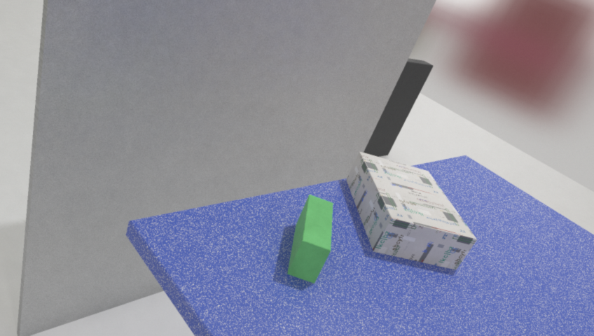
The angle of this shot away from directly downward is 64°.
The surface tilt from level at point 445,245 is 90°.
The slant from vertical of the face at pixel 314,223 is 90°.
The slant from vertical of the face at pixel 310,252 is 0°.
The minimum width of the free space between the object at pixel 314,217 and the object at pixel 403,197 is 10 cm.
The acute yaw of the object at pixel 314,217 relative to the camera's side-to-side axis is 84°.
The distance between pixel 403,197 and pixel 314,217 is 23 cm.
